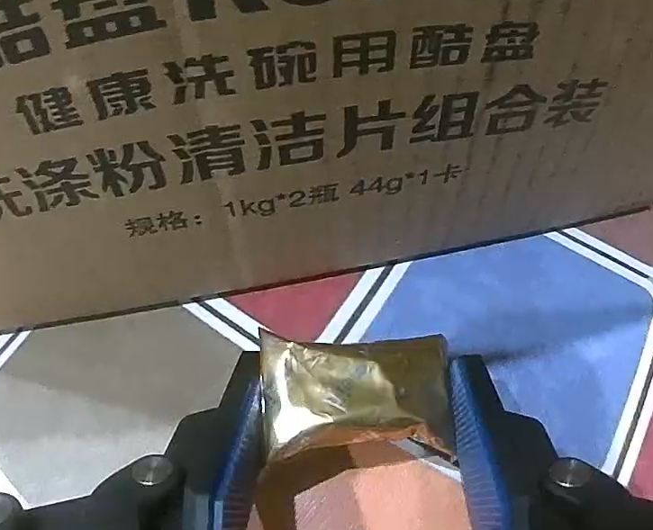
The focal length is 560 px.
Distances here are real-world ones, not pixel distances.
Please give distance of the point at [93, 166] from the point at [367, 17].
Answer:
The direct distance between the point at [93, 166] and the point at [367, 17] works out to 2.1 in.
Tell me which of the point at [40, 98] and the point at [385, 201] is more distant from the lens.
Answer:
In this photo, of the point at [40, 98] and the point at [385, 201], the more distant one is the point at [385, 201].
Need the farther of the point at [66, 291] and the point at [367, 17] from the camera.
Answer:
Seen from the camera, of the point at [66, 291] and the point at [367, 17] the further one is the point at [66, 291].
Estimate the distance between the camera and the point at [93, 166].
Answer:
The distance from the camera to the point at [93, 166] is 3.6 in.
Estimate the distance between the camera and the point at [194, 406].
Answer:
In camera coordinates, the point at [194, 406] has a depth of 5.0 in.
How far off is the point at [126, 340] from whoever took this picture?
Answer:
Measured from the camera, the point at [126, 340] is 5.4 in away.
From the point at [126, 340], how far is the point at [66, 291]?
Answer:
As the crow flies, the point at [126, 340] to the point at [66, 291] is 0.8 in.
